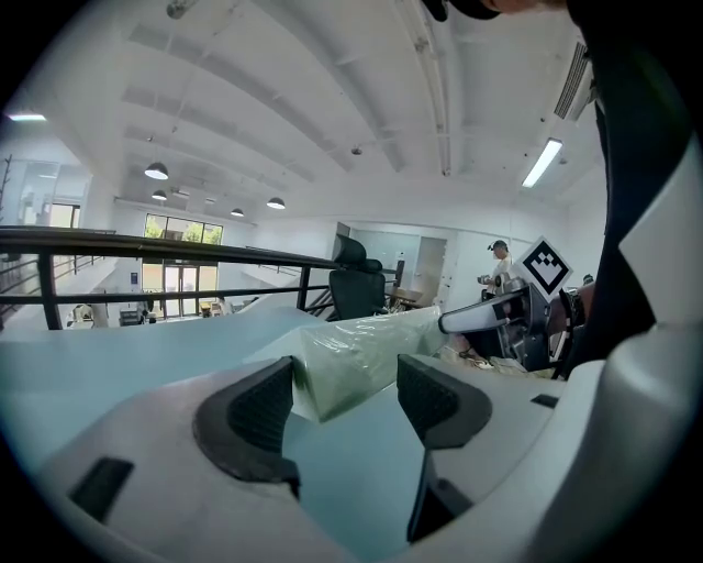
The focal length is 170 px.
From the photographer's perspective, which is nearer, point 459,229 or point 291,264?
point 291,264

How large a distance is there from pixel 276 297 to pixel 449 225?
3823 millimetres

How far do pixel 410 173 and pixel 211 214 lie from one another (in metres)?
6.88

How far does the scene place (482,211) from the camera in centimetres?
289.7

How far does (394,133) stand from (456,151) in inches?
47.93

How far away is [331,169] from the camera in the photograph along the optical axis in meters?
4.48

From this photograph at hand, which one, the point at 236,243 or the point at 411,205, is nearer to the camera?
the point at 411,205

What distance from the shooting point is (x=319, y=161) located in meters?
4.06

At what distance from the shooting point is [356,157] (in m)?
3.71

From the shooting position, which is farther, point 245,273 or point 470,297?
point 245,273

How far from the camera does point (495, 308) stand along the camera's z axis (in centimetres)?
13.9

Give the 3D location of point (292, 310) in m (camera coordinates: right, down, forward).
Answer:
(-0.286, 0.171, 0.826)

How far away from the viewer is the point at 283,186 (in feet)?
17.84

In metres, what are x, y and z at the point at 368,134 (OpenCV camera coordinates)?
(0.429, -2.987, 2.816)

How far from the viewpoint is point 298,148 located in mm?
3565

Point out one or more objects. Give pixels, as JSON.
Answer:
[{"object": "box", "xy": [353, 357]}]

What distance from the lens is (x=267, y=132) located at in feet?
9.49

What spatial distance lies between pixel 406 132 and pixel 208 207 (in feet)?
21.80
